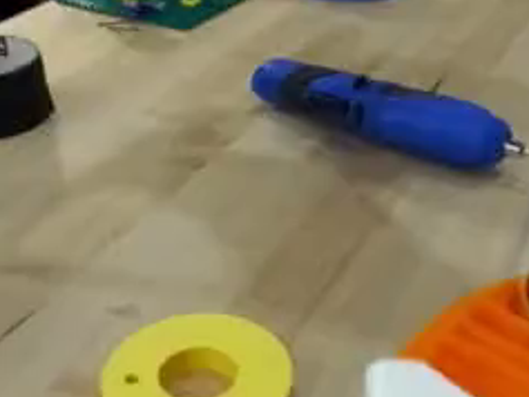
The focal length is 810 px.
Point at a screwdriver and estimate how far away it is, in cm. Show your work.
Pixel: (431, 126)
Endpoints: (384, 147), (399, 86)
Size in pixels = sqrt((399 - 384)**2 + (147 - 86)**2) = 63 px
Physical size ~ 4.4 cm
Depth = focal length * physical size / size in pixels = 810 * 4.4 / 63 = 56.6 cm
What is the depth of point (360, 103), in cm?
58.0
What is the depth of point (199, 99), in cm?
65.5
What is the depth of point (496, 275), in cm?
47.6
